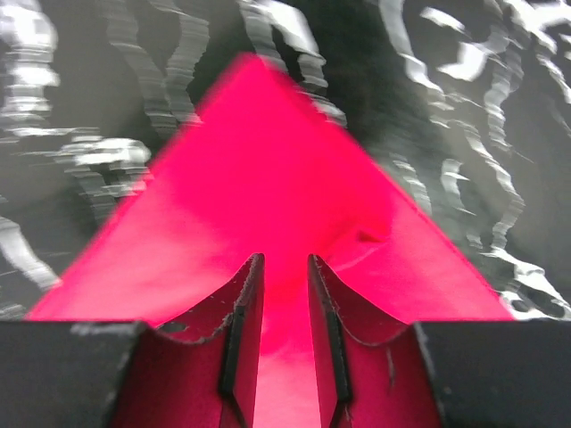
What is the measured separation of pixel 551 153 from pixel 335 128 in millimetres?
97

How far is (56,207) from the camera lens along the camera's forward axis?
7.47 inches

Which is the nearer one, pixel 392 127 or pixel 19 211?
pixel 392 127

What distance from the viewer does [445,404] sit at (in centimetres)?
3.0

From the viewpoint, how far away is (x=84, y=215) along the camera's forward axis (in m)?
0.19

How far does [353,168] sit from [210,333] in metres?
0.11

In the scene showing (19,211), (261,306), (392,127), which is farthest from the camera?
(19,211)

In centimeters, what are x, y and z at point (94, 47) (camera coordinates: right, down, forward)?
(-9.1, -7.9, 16.0)

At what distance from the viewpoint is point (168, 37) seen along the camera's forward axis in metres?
0.16

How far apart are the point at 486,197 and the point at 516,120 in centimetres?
3.6

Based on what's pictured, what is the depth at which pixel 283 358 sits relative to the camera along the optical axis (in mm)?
198

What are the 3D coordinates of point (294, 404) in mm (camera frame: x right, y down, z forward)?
(3, 113, 210)

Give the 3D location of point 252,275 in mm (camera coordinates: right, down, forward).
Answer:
(-13, 20, 118)

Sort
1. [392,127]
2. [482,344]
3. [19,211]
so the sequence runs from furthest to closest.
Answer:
[19,211] > [392,127] > [482,344]

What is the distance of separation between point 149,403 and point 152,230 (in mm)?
159

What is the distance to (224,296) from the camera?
0.10m

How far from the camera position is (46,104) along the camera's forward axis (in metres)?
0.17

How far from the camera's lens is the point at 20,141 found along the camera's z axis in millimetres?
179

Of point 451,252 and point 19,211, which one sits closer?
point 451,252

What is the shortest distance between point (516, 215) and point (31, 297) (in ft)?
0.90

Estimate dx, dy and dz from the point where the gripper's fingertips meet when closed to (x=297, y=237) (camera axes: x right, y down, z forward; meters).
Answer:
(0.006, -0.009, 0.026)

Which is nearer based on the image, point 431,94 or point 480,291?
point 431,94

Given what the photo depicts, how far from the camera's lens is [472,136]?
0.509 feet

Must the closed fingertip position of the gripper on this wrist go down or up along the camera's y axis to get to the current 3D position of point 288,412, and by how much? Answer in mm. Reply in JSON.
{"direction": "down", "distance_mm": 100}

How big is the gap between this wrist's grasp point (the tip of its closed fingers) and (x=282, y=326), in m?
0.06

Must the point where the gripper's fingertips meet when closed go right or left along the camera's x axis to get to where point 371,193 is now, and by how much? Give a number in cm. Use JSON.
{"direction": "right", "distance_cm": 4.1}

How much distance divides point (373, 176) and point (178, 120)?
0.10 metres
